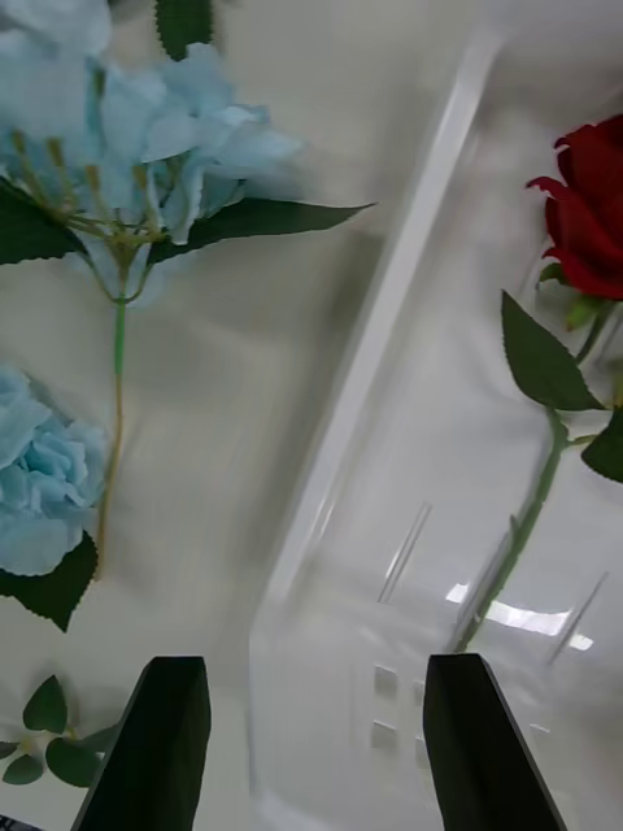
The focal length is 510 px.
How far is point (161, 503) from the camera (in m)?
0.325
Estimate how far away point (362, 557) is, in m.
0.305
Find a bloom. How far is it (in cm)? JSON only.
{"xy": [584, 223], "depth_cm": 20.4}
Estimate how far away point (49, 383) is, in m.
0.314
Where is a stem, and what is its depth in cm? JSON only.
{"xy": [519, 533], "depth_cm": 28.6}
